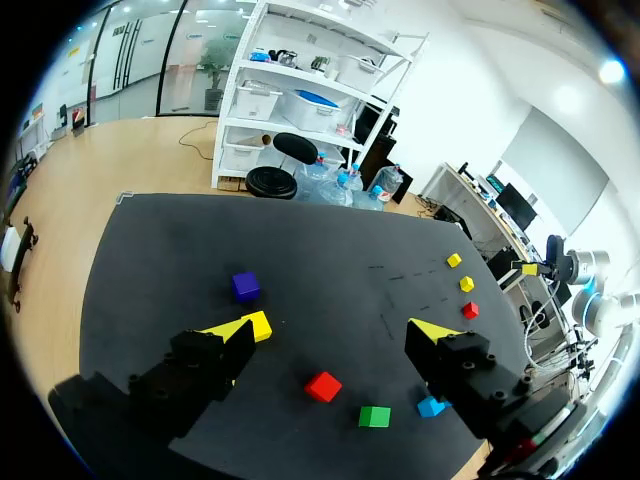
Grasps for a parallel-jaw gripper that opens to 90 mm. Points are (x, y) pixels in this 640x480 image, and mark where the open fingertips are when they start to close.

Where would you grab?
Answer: [[463, 302], [472, 322]]

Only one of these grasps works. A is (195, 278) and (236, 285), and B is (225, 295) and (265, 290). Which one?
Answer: B

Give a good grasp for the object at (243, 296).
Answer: [[226, 295], [261, 286]]

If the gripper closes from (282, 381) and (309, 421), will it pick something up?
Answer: No

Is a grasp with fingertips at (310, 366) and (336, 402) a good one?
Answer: Yes

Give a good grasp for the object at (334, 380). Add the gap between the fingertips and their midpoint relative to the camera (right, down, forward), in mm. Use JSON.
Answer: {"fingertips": [[304, 374], [334, 399]], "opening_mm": 54, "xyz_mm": [-13, 183, 223]}

